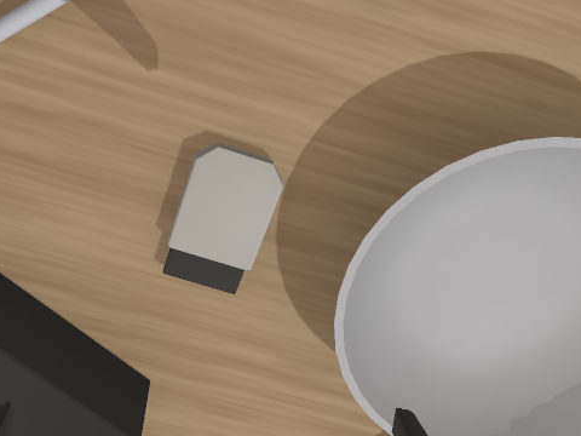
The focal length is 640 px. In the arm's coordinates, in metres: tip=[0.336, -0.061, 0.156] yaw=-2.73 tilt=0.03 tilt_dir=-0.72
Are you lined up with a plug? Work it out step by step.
Plug: at (222, 217)
Where the gripper would land: (209, 244)
Offset right in the image ≈ 0.004 m
Offset up in the image ≈ 0.011 m
Image right, in the arm's axes = (cos(yaw), sin(yaw)) = (cos(-2.73), sin(-2.73)) = (-0.916, -0.400)
Image up, in the arm's axes = (-sin(yaw), cos(yaw)) = (0.400, -0.916)
Move = offset right × image right + offset up × image up = 0.004 × (-0.916, -0.400) + 0.011 × (0.400, -0.916) = (0.001, -0.012) m
Goal = tip + move = (0.336, -0.061) + (0.001, -0.012) = (0.337, -0.073) m
Distance to move = √(0.001² + (-0.012)²) = 0.012 m
Lined up (within 0.02 m)? 0.012 < 0.02, so yes
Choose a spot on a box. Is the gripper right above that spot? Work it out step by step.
Box: at (6, 363)
Where the gripper would land: (209, 244)
Offset right in the image ≈ -0.067 m
Offset up in the image ≈ -0.031 m
Image right, in the arm's axes = (cos(yaw), sin(yaw)) = (cos(-2.73), sin(-2.73)) = (-0.916, -0.400)
Image up, in the arm's axes = (-sin(yaw), cos(yaw)) = (0.400, -0.916)
Move = offset right × image right + offset up × image up = -0.067 × (-0.916, -0.400) + (-0.031) × (0.400, -0.916) = (0.049, 0.055) m
Goal = tip + move = (0.336, -0.061) + (0.049, 0.055) = (0.385, -0.006) m
Distance to move = √(0.049² + 0.055²) = 0.074 m
Lined up (within 0.02 m)? 0.074 ≥ 0.02, so no
